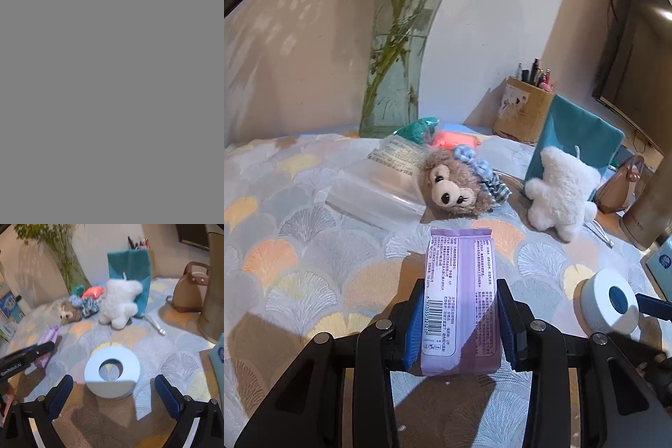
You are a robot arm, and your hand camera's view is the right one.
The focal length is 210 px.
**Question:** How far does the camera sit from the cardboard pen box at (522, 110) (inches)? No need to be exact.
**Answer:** ~12 inches

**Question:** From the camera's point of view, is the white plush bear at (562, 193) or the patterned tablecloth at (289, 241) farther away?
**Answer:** the white plush bear

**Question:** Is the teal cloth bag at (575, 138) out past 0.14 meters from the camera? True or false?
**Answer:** true

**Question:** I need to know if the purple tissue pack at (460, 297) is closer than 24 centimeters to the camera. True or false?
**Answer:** true

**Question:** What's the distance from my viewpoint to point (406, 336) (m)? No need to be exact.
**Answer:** ~0.07 meters

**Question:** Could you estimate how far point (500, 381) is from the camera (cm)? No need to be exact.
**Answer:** ~10 centimeters

